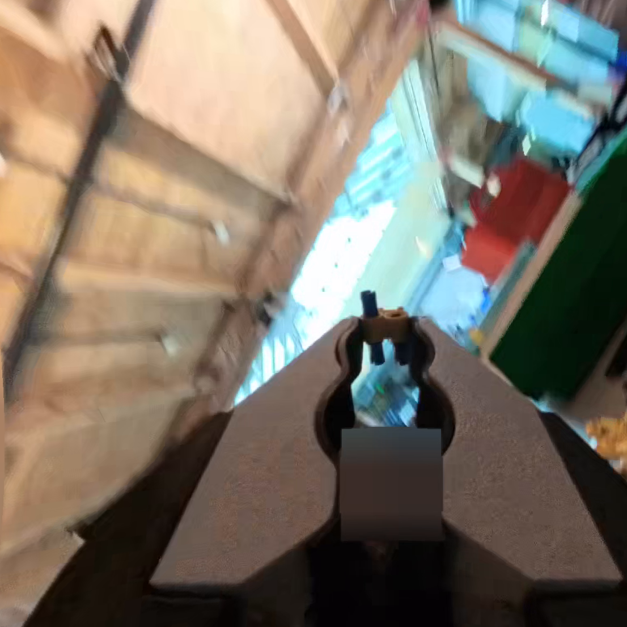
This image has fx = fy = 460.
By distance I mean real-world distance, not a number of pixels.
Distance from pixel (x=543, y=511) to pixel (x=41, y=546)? They're about 592 cm apart.
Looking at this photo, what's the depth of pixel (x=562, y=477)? The camera is 7 cm from pixel (x=562, y=477).
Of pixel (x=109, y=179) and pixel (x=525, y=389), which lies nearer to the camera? That would be pixel (x=525, y=389).
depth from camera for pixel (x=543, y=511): Around 6 cm.
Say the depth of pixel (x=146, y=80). Roughly 351 cm.
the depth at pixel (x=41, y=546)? Depth: 480 cm.
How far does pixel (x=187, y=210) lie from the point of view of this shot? 455 cm or so.
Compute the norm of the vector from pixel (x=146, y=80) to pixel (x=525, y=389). About 365 cm apart.
